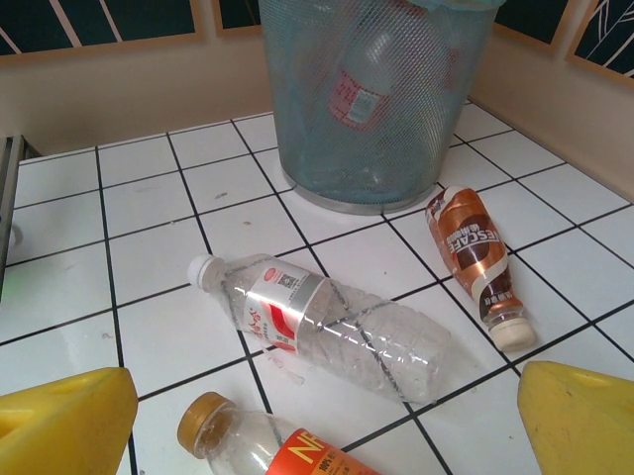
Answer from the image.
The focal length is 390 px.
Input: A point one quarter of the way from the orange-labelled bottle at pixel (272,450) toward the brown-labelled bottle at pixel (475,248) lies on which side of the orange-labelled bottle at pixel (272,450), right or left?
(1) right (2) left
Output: 1
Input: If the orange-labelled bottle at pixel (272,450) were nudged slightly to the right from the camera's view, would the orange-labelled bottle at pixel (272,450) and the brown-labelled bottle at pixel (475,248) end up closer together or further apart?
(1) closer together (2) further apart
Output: 1
